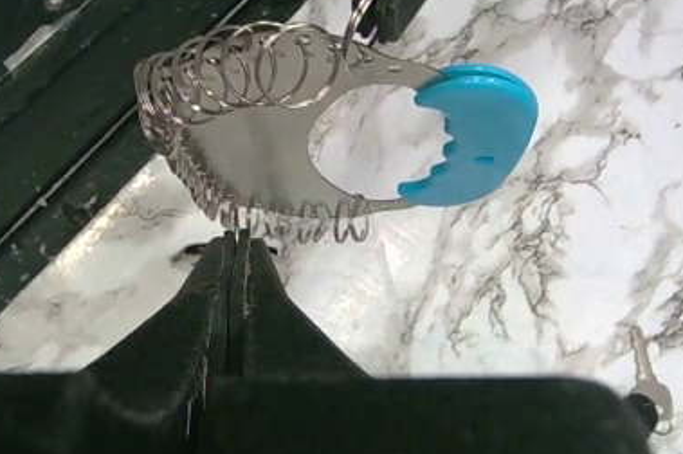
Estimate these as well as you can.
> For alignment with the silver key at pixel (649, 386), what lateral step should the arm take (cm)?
Right by 22.5 cm.
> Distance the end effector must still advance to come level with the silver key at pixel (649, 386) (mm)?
78 mm.
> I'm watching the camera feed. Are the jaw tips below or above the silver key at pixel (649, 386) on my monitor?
Above.
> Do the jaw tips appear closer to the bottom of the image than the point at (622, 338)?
No.
